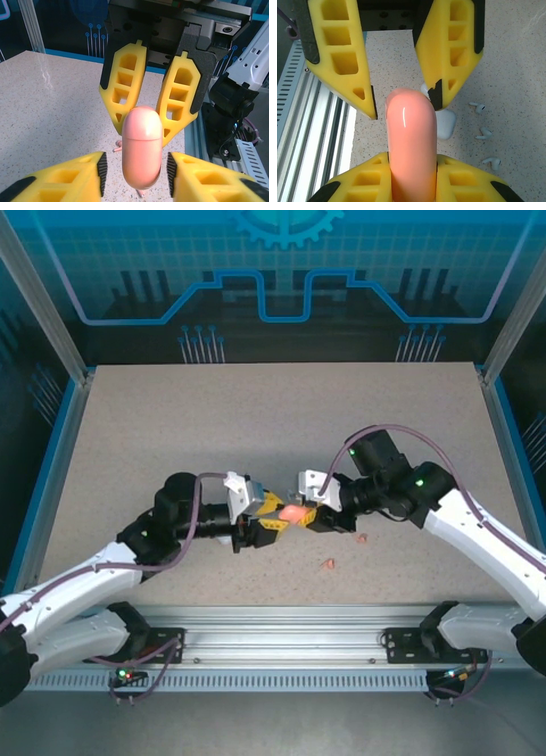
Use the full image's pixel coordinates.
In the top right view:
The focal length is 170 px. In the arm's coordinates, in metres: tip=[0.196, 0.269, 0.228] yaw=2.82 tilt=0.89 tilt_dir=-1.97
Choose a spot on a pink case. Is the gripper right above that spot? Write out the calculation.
Pink case: pixel (411, 126)
Going straight down, the gripper lands at: (414, 164)
Error right in the picture ≈ -0.004 m
Error up in the picture ≈ 0.010 m
Picture right, in the arm's axes = (cos(yaw), sin(yaw)) = (cos(2.82), sin(2.82)) = (-0.949, 0.316)
Picture up, in the arm's axes = (-sin(yaw), cos(yaw)) = (-0.316, -0.949)
Move = error right × picture right + error up × picture up = -0.004 × (-0.949, 0.316) + 0.010 × (-0.316, -0.949) = (0.001, -0.011) m
Target = tip + move = (0.196, 0.269) + (0.001, -0.011) = (0.197, 0.258) m
Distance to move = √(0.001² + (-0.011)²) = 0.011 m
Lined up (within 0.02 m)? 0.011 < 0.02, so yes
